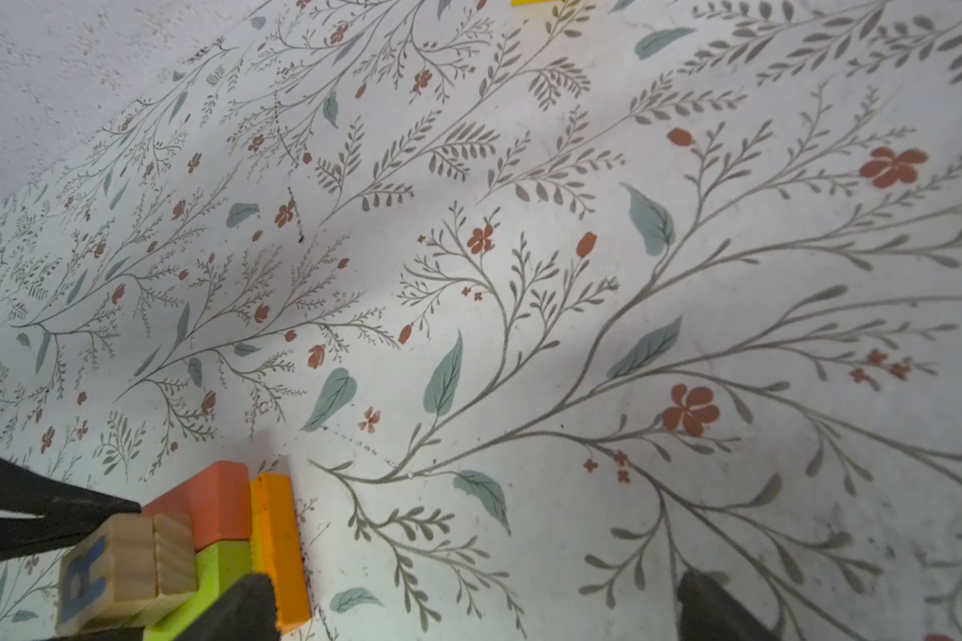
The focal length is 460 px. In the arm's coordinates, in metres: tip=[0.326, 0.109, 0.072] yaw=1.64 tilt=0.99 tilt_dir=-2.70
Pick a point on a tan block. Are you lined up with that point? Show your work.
Tan block: at (107, 569)
Going straight down, the gripper lands at: (567, 588)
Gap right in the picture ≈ -0.139 m
Gap up in the picture ≈ 0.006 m
Picture right, in the arm's axes = (cos(yaw), sin(yaw)) = (cos(1.64), sin(1.64)) = (-0.069, 0.998)
Picture up, in the arm's axes = (-sin(yaw), cos(yaw)) = (-0.998, -0.069)
Move = gap right × picture right + gap up × picture up = -0.139 × (-0.069, 0.998) + 0.006 × (-0.998, -0.069) = (0.004, -0.139) m
New position = tip + move = (0.326, 0.109) + (0.004, -0.139) = (0.330, -0.030) m
Distance to move = √(0.004² + (-0.139)²) = 0.139 m
Lined up (within 0.02 m)? 0.139 ≥ 0.02, so no
